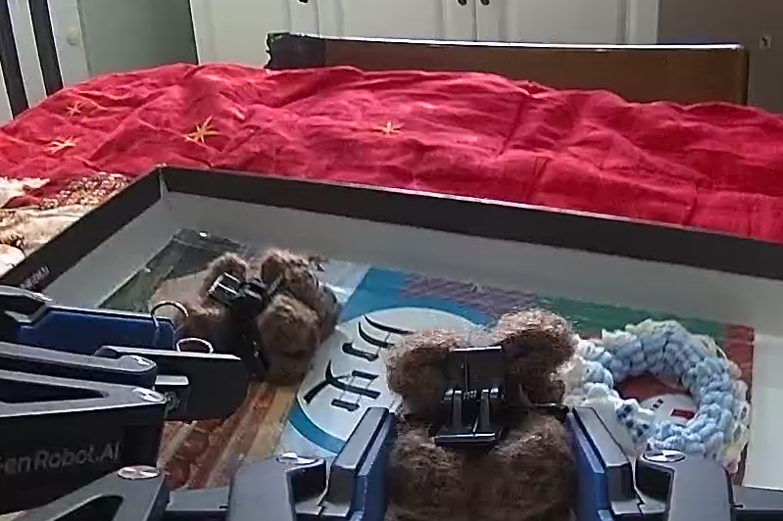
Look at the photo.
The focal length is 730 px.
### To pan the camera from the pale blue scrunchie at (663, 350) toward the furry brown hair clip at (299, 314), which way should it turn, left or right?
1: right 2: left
2

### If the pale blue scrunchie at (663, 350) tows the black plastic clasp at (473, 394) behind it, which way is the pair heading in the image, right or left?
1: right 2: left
1

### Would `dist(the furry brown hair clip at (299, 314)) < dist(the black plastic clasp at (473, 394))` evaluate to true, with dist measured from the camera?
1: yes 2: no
2

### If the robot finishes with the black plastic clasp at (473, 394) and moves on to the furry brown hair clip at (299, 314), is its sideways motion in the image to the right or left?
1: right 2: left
2

